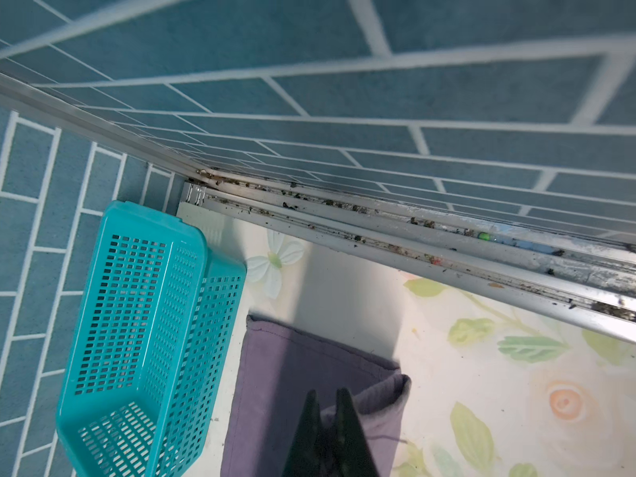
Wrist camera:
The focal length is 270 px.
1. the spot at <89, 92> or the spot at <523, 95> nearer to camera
The spot at <523, 95>
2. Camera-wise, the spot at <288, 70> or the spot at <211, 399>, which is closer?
The spot at <288, 70>
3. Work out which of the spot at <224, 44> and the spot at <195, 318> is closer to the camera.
The spot at <224, 44>
